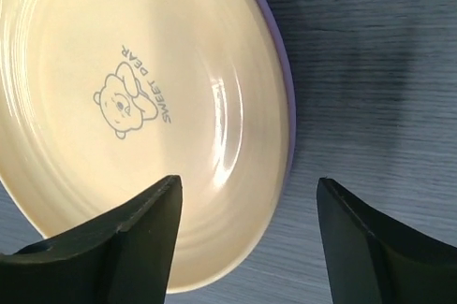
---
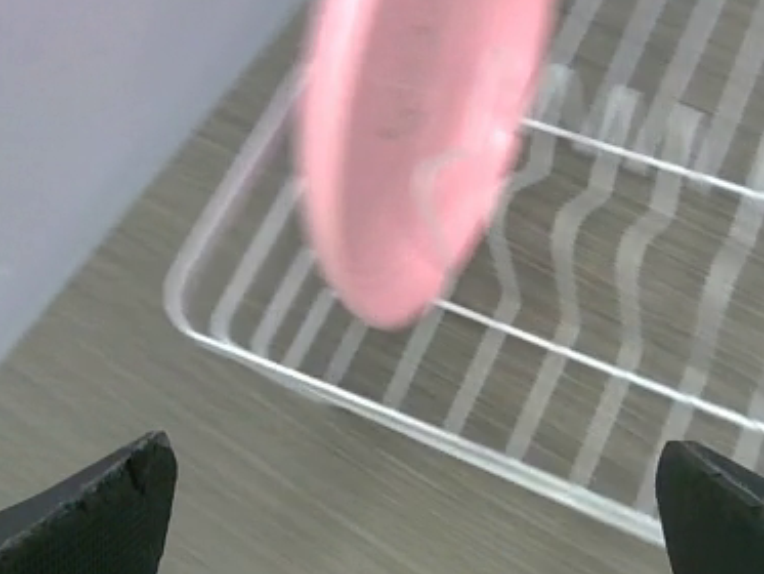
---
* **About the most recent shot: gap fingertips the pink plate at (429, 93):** 221 mm
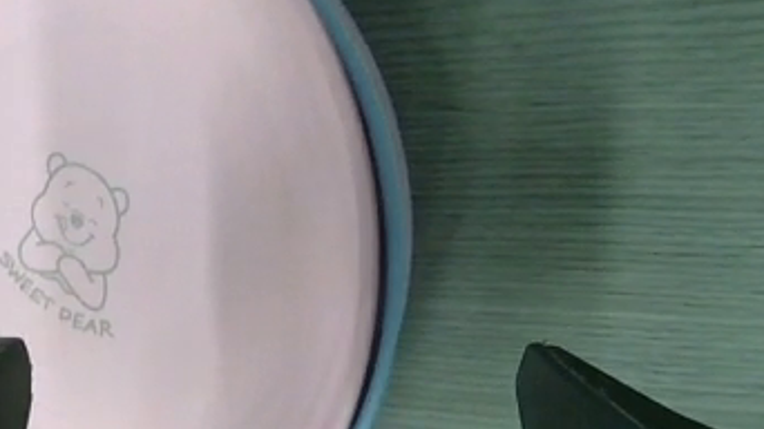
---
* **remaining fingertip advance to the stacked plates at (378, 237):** 45 mm
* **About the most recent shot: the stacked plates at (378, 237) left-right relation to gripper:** Right
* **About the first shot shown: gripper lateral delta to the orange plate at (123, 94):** Left 67 mm
